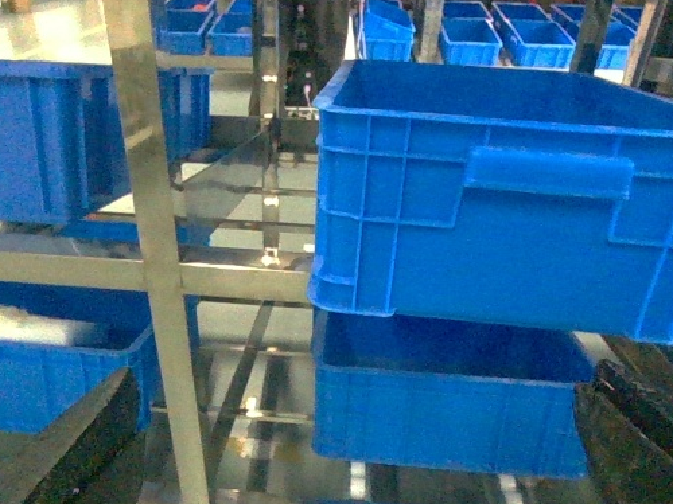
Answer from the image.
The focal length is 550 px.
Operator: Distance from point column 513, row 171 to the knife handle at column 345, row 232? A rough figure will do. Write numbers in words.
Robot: not in view
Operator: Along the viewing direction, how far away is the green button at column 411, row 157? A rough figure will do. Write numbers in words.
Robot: not in frame
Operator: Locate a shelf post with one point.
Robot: column 150, row 252
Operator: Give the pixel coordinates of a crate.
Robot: column 521, row 184
